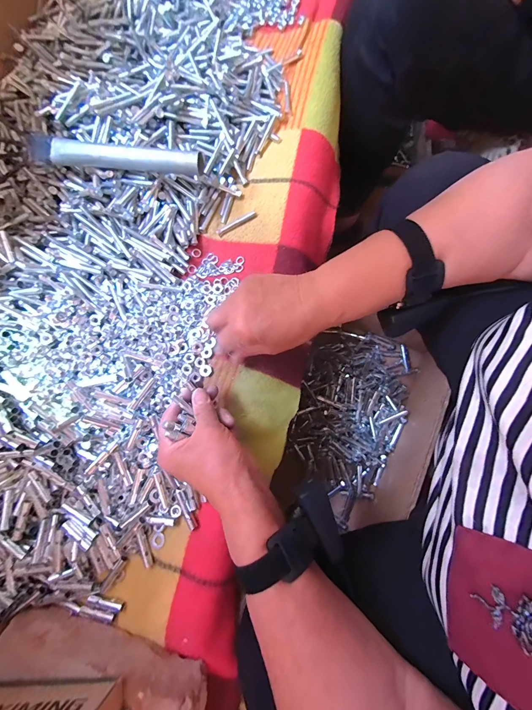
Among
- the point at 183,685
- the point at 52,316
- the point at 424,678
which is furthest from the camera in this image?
the point at 52,316

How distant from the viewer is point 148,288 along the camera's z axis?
380 millimetres

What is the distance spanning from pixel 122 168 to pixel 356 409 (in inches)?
19.61

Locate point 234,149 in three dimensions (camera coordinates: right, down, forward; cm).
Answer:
(-4.3, -27.6, 39.1)

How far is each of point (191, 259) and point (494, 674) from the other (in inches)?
18.21

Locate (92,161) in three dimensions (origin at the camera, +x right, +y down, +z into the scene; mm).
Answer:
(-211, -235, 353)

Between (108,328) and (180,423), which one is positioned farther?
(108,328)

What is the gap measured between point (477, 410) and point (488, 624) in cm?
15.5

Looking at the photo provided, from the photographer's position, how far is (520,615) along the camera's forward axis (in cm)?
18.1

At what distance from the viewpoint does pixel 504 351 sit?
243 mm

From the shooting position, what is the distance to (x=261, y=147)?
0.41 meters

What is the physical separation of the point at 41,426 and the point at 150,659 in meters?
0.28

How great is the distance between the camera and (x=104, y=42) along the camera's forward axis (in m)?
0.42

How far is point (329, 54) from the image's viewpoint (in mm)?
426

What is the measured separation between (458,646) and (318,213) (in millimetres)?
460

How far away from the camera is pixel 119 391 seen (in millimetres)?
348

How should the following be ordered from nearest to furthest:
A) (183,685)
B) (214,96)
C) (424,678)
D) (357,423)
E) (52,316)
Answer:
(424,678) → (183,685) → (52,316) → (214,96) → (357,423)

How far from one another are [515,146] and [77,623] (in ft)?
3.39

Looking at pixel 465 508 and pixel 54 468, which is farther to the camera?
pixel 54 468

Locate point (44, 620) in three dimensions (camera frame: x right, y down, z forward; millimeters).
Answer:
(-251, 301, 331)

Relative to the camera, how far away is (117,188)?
1.211ft

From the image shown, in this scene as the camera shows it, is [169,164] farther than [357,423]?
No

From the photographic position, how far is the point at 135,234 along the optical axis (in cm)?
37.7
